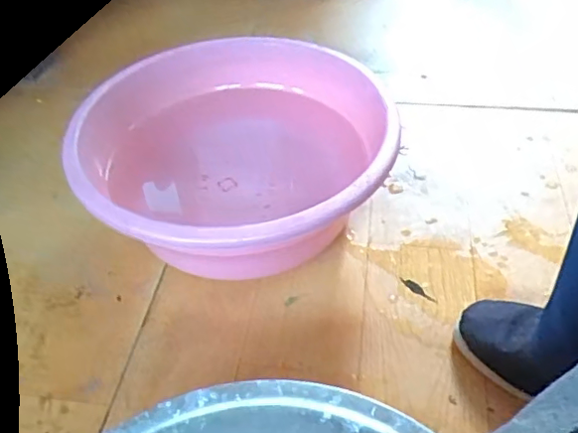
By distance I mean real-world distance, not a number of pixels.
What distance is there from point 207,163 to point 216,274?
173 mm

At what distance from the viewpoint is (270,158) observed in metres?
0.744

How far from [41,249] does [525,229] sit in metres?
0.615

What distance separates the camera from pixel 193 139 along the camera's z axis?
75.2 centimetres

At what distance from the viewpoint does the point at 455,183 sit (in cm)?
76.8

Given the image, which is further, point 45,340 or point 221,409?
point 45,340

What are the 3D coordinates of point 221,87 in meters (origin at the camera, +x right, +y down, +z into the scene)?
(-0.094, -0.180, 0.786)

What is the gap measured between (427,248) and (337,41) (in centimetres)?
66.5

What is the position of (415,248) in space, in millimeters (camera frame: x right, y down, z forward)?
(155, 39, 688)

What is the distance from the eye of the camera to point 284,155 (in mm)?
749

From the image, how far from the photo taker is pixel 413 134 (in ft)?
2.757

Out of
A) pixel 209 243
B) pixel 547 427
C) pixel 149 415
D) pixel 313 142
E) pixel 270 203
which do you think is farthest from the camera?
pixel 313 142

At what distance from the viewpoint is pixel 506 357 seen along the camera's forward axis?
0.521 m

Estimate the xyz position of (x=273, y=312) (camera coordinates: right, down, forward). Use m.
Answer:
(-0.017, 0.107, 0.626)

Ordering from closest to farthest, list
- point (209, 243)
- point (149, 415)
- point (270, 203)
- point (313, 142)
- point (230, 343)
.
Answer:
1. point (149, 415)
2. point (209, 243)
3. point (230, 343)
4. point (270, 203)
5. point (313, 142)

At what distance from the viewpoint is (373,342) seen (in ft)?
1.913

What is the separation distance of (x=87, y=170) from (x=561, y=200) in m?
0.589

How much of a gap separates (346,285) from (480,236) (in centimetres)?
18.9

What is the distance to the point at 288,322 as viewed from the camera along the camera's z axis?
0.615 metres

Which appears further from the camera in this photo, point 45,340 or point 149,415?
point 45,340

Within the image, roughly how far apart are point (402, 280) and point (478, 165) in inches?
9.59

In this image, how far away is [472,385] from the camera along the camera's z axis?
1.821 ft

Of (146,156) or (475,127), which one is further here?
(475,127)
